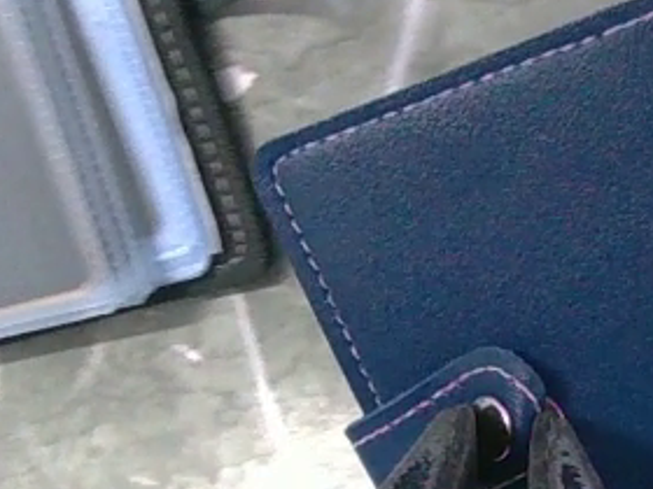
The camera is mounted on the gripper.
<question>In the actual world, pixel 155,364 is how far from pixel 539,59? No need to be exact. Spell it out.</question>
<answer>Nine centimetres</answer>
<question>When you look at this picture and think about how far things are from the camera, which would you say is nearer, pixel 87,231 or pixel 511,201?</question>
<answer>Pixel 511,201</answer>
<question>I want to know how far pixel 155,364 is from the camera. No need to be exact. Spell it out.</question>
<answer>Eighteen centimetres</answer>
